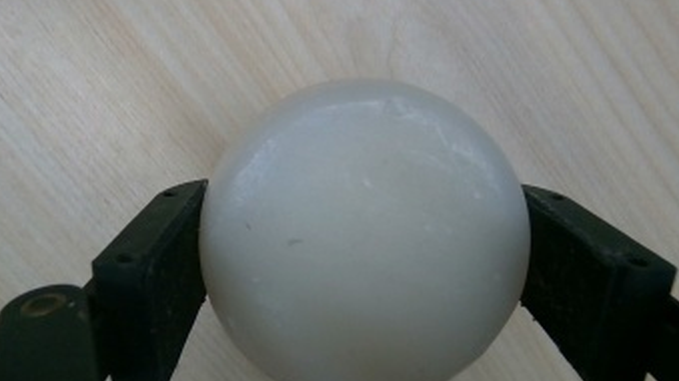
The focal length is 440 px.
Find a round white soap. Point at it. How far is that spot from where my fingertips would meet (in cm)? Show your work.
Where the fingertips would meet: at (352, 207), depth ≈ 11.2 cm
Round white soap: at (367, 233), depth ≈ 7.6 cm
Ahead = object depth - fingertip depth = 7.6 - 11.2 = -3.6 cm
Right of the fingertips ≈ 0.0 cm
Down from the fingertips ≈ 0.2 cm
Distance = sqrt(ahead^2 + right^2 + down^2) = sqrt((-3.6)^2 + 0.0^2 + 0.2^2) = 3.6 cm
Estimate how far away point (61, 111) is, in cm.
13.3
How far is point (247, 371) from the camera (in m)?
0.15
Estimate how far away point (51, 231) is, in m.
0.14
